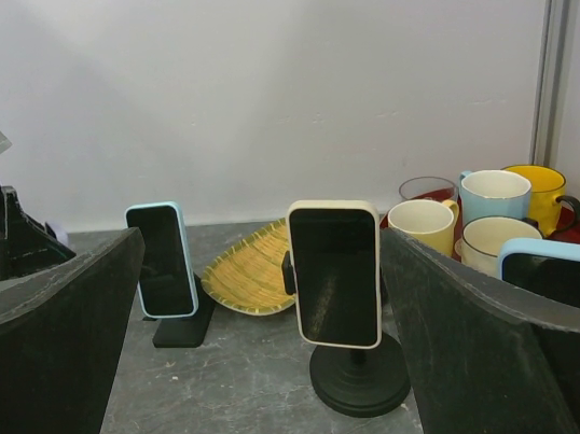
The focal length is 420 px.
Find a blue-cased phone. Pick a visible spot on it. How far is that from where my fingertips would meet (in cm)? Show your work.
Where the fingertips would meet: pixel (259, 238), depth ≈ 14.9 cm
Blue-cased phone: pixel (167, 292), depth ≈ 53.8 cm
Ahead = object depth − fingertip depth = 53.8 − 14.9 = 38.9 cm
Right of the fingertips ≈ -12.3 cm
Down from the fingertips ≈ 12.3 cm
Distance = √(ahead² + right² + down²) = √(38.9² + (-12.3)² + 12.3²) = 42.6 cm
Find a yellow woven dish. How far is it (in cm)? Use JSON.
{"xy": [242, 280], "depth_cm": 64.2}
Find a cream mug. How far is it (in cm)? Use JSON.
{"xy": [429, 221], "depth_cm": 54.3}
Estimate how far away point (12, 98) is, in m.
0.82
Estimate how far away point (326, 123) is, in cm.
74.1
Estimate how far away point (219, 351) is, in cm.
53.8
